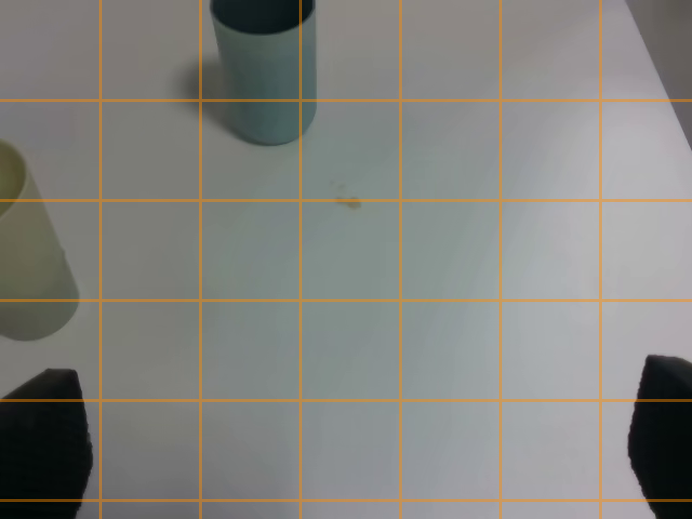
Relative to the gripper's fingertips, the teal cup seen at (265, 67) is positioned 0.046 m left, 0.024 m up and 0.347 m forward.
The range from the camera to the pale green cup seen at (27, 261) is 0.342 m.
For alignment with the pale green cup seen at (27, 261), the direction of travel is left.
